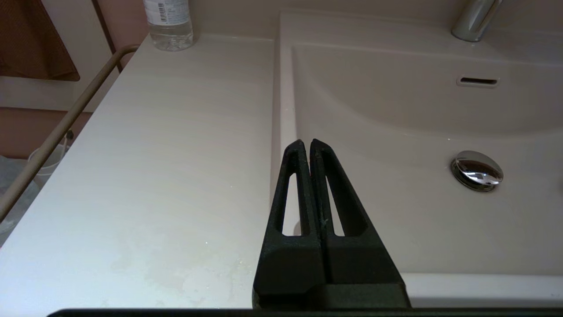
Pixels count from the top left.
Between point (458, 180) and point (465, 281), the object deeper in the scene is point (458, 180).
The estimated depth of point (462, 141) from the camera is 47.4cm.
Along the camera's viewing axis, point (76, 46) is 53.5cm out.
